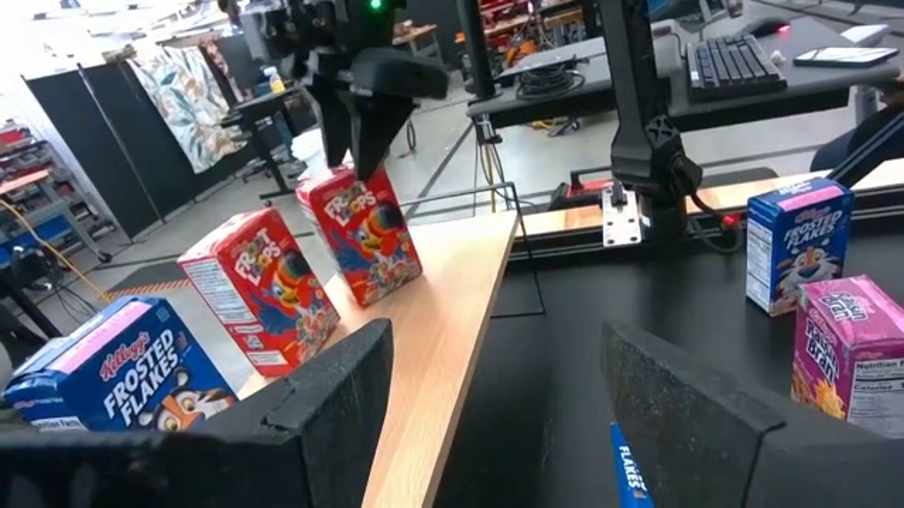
<question>Sweeping sideways from the photo's centre, which direction gets you to the blue cereal box at 798,216 before you hit the edge, left or right?</question>
<answer>right</answer>
<question>Would tapping the red box at 246,268 from the right move it closer to the middle of the image?</question>
<answer>no</answer>
<question>For the shortest reach from an image edge to the red box at 246,268, should the arm enter from the right or left edge?</question>
<answer>left</answer>
<question>Would the NumPy slice img[:, img.shape[1] // 2:] include the pink Raisin Bran box at 849,332?</question>
<answer>yes</answer>
<question>If the two vertical halves of the frame changed places, would the pink Raisin Bran box at 849,332 be found to the left of the centre line?</question>
<answer>yes</answer>
